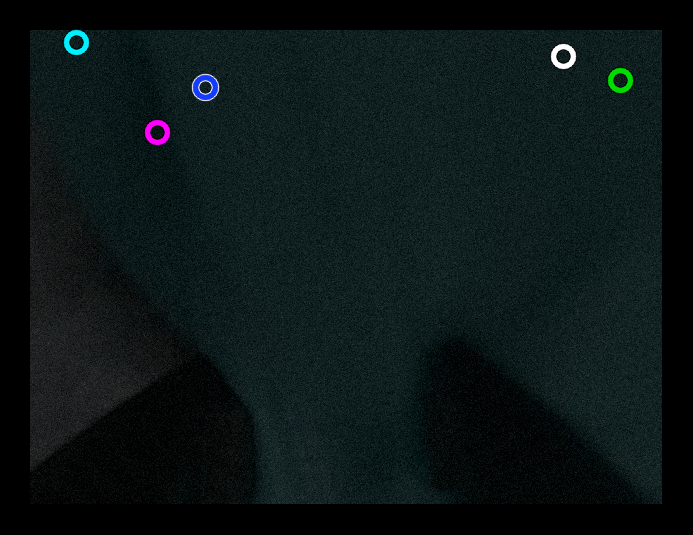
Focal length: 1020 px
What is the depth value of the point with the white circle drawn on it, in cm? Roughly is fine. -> 10 cm
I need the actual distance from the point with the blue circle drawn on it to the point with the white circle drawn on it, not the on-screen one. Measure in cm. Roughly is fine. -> 3 cm
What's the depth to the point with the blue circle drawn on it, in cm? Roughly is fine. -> 9 cm
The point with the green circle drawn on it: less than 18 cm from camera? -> yes
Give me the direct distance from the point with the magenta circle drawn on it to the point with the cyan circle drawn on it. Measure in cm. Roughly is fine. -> 1 cm
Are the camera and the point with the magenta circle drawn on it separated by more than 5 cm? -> yes
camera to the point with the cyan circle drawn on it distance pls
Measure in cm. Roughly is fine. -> 9 cm
